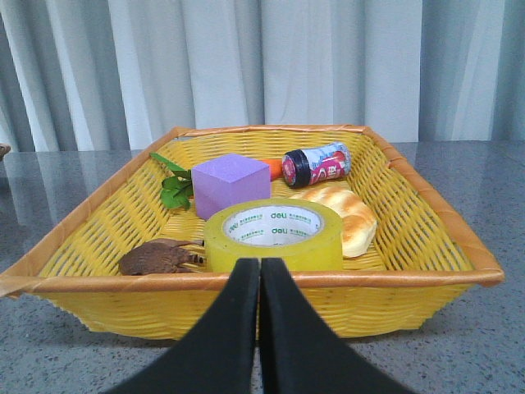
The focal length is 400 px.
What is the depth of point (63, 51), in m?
0.67
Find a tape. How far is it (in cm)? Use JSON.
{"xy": [298, 231], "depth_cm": 35.4}
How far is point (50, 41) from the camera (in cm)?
69.1
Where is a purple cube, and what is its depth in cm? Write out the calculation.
Position in the image: (230, 180)
Endpoints: (193, 195), (268, 168)
Size in pixels = √((268 - 193)² + (195 - 168)²) = 80 px
Actual size ≈ 8.6 cm
Depth = focal length × actual size / size in pixels = 400 × 8.6 / 80 = 43.0 cm
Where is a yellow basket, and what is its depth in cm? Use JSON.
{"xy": [425, 256], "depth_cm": 29.1}
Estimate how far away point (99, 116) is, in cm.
74.5
